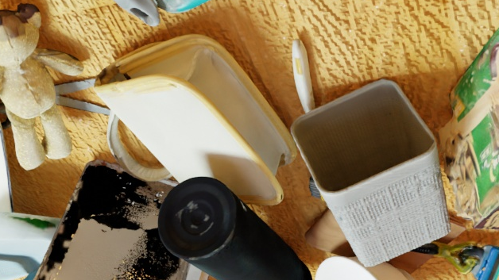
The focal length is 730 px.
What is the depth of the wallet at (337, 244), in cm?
69.3
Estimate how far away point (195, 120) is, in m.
0.606
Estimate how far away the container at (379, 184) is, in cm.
58.0
